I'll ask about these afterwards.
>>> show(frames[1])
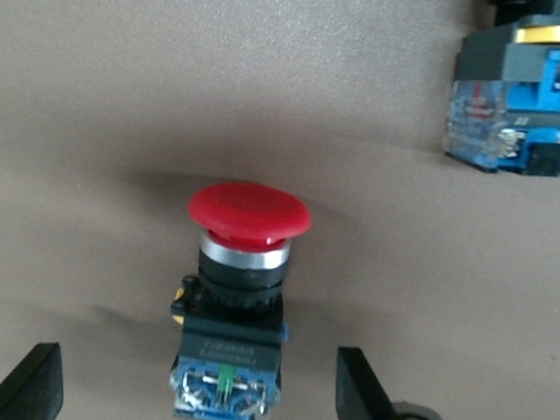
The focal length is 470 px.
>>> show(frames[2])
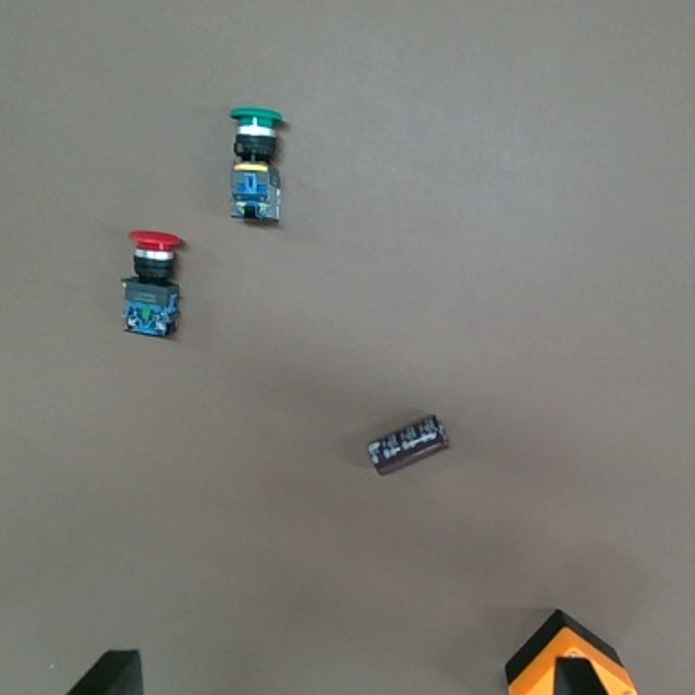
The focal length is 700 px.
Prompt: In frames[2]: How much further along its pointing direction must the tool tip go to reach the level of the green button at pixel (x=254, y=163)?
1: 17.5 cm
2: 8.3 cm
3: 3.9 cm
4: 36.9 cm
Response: 4

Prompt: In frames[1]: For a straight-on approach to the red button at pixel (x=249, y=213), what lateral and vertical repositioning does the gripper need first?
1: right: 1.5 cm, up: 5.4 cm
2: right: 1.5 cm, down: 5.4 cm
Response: 1

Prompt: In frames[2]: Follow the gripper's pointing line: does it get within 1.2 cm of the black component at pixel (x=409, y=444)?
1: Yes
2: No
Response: 2

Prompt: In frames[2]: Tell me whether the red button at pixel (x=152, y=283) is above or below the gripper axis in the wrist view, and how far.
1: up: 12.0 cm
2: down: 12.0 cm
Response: 1

